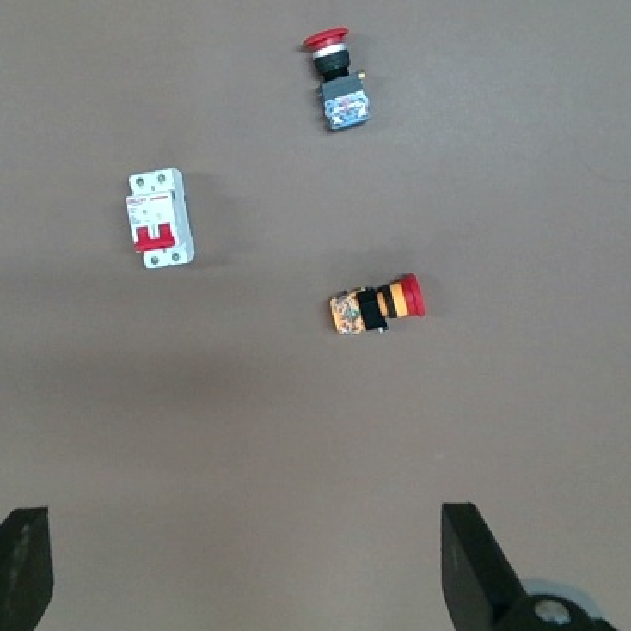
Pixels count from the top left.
If the left and right halves of the photo were swapped, would the white circuit breaker end up in the left half?
A. no
B. yes
=> A
To keep the white circuit breaker in the shot while discarding one half, right or left, which half goes?
A. right
B. left
=> A
